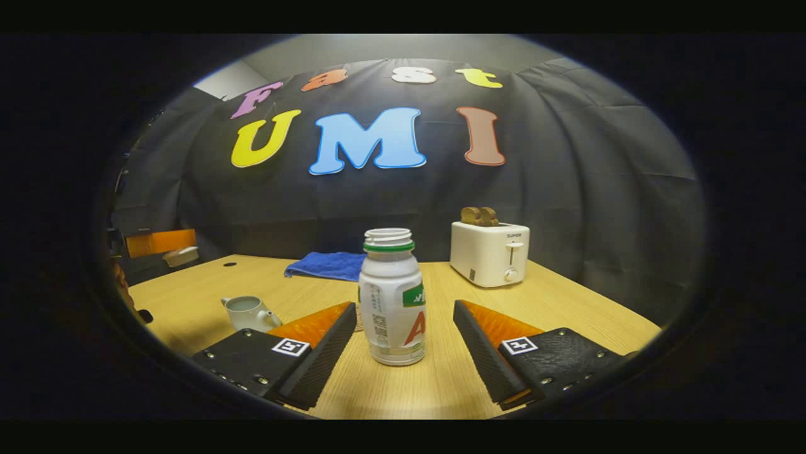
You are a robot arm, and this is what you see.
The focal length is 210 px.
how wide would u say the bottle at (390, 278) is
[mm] About 62 mm, judging by the image.
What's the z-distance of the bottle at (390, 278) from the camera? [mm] 175 mm or so.
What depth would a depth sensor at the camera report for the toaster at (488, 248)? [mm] It's 406 mm away.
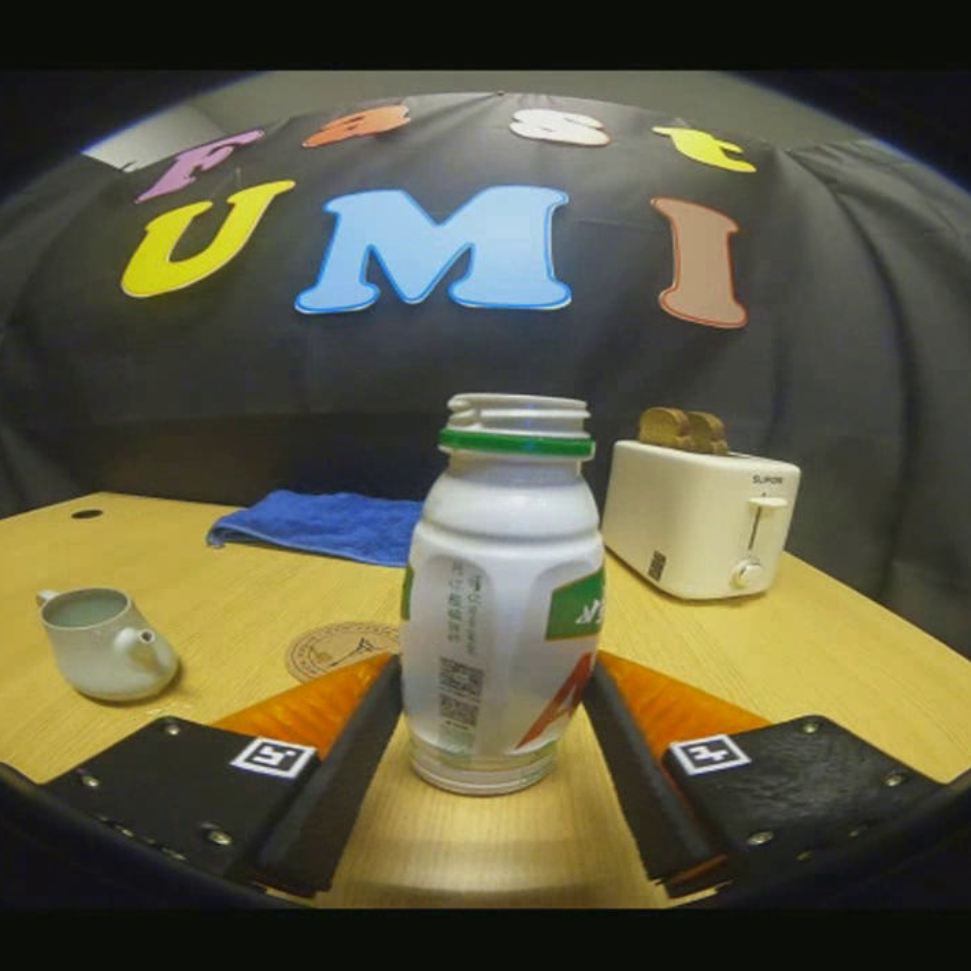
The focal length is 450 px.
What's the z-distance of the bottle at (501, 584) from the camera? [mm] 103 mm or so.
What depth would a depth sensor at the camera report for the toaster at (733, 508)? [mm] It's 325 mm away.
